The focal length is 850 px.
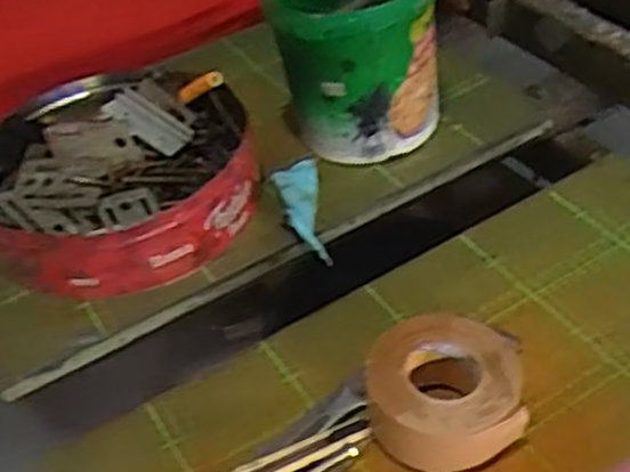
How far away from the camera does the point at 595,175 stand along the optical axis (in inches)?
31.32

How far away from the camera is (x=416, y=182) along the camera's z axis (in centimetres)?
82.6

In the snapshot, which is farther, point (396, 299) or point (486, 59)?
point (486, 59)

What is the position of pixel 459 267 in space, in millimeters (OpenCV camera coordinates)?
(123, 27, 717)

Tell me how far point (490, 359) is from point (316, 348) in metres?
0.149

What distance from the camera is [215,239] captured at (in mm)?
749

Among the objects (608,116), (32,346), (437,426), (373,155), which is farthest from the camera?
(608,116)

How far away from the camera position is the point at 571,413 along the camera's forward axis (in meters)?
0.603

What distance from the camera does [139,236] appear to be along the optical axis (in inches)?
28.04

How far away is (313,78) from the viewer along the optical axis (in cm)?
79.2

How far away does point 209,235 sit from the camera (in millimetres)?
743

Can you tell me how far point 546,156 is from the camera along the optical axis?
3.148 ft

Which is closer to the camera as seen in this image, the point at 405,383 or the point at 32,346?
the point at 405,383

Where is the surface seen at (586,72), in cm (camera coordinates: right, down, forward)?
(28.3, -17.1, 88.3)

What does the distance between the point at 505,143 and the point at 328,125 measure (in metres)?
0.178

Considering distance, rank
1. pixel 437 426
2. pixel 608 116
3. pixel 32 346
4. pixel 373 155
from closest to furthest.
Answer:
pixel 437 426
pixel 32 346
pixel 373 155
pixel 608 116

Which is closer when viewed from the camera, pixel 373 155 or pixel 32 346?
pixel 32 346

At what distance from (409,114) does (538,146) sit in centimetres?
20.8

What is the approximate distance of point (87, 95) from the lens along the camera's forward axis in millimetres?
935

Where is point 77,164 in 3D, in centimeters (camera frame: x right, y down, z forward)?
(-21.4, -6.4, 79.5)

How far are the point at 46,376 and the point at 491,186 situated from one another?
532mm

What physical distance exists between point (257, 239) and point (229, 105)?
14.0 centimetres

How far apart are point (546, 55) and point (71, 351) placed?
580 mm
